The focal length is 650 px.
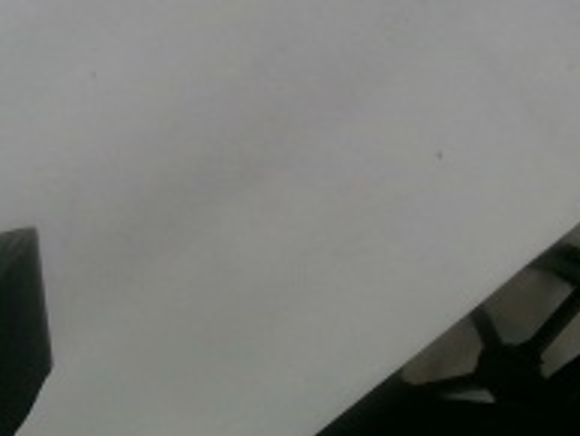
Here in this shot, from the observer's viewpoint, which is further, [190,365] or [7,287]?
[190,365]

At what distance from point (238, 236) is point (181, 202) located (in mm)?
23

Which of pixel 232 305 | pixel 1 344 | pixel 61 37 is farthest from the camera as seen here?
pixel 232 305

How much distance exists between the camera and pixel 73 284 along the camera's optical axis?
0.739 feet

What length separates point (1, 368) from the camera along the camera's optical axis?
0.079 m

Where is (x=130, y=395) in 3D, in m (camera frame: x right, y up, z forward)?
(-0.058, -0.064, 0.234)

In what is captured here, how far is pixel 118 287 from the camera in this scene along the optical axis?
0.228 m

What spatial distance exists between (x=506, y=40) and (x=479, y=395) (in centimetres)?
69.2

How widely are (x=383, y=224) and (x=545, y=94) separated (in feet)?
0.244

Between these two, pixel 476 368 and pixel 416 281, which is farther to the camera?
pixel 476 368

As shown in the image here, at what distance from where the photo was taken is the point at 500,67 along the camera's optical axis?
23.6 cm

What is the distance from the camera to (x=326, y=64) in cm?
22.7

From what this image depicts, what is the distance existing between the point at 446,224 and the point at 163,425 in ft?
0.416

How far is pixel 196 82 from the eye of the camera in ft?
0.728

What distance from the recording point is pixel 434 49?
23.1cm

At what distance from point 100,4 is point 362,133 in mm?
99

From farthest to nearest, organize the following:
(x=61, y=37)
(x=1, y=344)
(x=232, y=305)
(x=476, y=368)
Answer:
1. (x=476, y=368)
2. (x=232, y=305)
3. (x=61, y=37)
4. (x=1, y=344)

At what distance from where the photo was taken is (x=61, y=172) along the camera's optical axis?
0.721ft

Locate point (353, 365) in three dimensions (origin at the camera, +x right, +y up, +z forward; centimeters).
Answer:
(2.3, -5.5, 24.3)

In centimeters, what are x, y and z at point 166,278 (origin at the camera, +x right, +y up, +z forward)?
(-4.4, -2.1, 23.0)

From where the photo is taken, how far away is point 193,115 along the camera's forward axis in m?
0.223

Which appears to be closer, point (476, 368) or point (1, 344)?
point (1, 344)

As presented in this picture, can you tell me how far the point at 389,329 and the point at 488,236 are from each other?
0.164 feet
